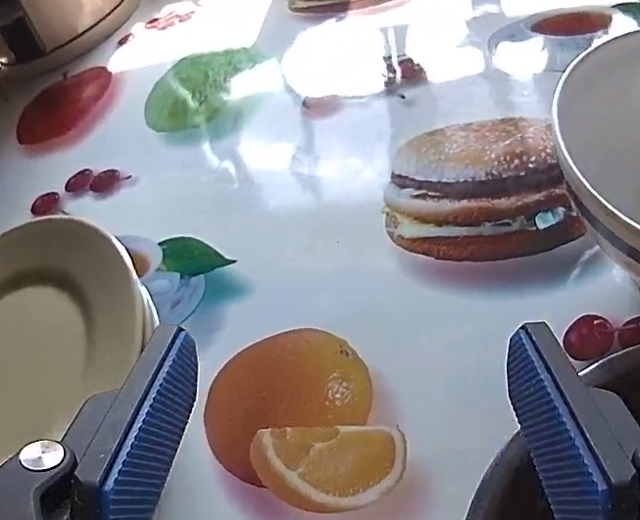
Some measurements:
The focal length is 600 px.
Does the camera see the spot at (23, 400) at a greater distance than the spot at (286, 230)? no
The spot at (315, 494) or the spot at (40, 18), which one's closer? the spot at (315, 494)
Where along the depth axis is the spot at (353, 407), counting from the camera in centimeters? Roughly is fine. about 21 centimetres
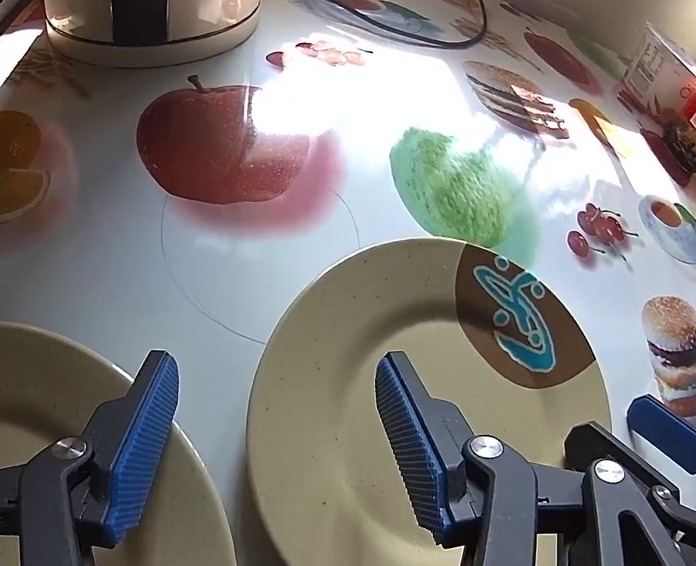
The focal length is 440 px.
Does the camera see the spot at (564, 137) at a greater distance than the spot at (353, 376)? yes
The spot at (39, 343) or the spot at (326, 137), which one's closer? the spot at (39, 343)
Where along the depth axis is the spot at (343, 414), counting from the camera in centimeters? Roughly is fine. about 14 centimetres
